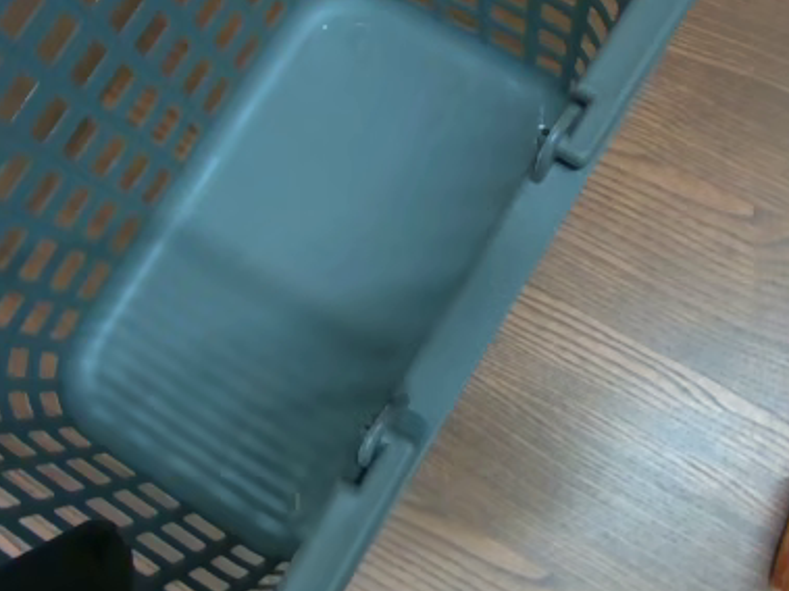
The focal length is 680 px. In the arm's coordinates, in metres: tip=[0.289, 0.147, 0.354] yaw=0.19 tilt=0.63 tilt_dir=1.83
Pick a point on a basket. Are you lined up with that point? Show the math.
Basket: pixel (207, 163)
Where the gripper would land if lowered vertically: (513, 464)
Error right in the picture: about -0.212 m
Error up in the picture: about 0.201 m
Picture right, in the arm's axes = (cos(yaw), sin(yaw)) = (cos(0.19), sin(0.19)) = (0.982, 0.189)
Picture up, in the arm's axes = (-sin(yaw), cos(yaw)) = (-0.189, 0.982)
Move = error right * picture right + error up * picture up = -0.212 * (0.982, 0.189) + 0.201 * (-0.189, 0.982) = (-0.246, 0.157) m
Goal = tip + move = (0.289, 0.147) + (-0.246, 0.157) = (0.043, 0.304) m
Length of the move = sqrt((-0.246)^2 + 0.157^2) = 0.292 m
Lined up (within 0.02 m)? 0.292 >= 0.02, so no
